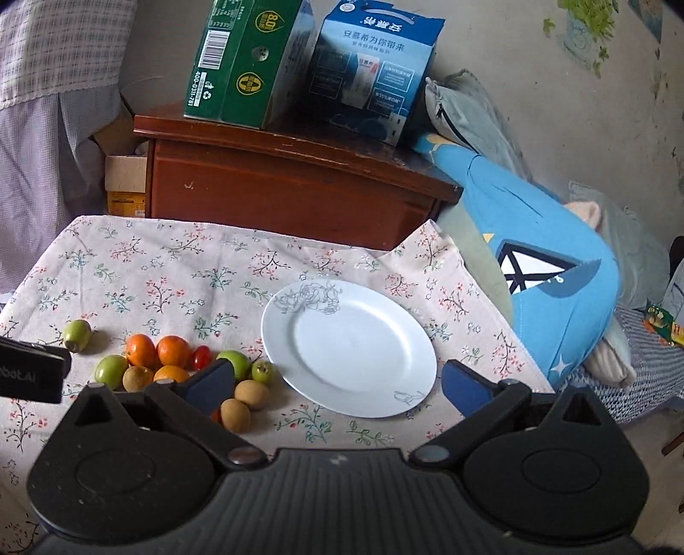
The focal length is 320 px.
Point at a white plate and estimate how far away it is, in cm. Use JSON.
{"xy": [343, 343], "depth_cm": 35.6}
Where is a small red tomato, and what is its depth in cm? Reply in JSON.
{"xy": [203, 355], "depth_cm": 27.3}
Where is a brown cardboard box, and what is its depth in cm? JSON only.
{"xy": [124, 172], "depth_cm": 47.6}
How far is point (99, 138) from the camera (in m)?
0.444
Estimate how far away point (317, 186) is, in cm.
44.1
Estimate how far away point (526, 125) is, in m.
0.759
